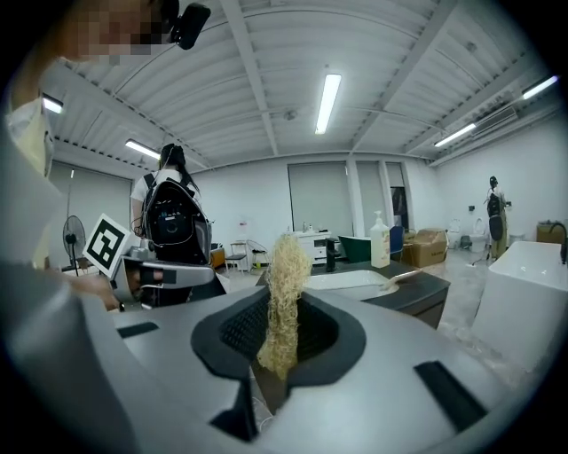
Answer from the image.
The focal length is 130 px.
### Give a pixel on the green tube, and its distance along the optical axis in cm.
I can't see the green tube here.

